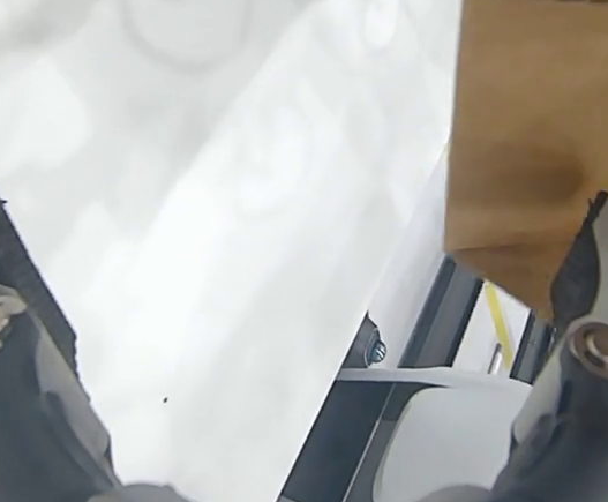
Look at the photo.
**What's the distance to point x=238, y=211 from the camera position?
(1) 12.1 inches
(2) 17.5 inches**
1

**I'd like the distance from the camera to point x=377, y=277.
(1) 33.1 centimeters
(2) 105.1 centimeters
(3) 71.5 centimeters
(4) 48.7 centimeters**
4

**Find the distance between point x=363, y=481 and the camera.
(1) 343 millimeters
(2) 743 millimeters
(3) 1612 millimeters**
2

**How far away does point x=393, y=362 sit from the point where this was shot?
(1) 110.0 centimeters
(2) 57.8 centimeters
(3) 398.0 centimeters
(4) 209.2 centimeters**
4

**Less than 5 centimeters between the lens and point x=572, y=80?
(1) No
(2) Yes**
1

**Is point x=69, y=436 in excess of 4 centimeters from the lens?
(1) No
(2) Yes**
2

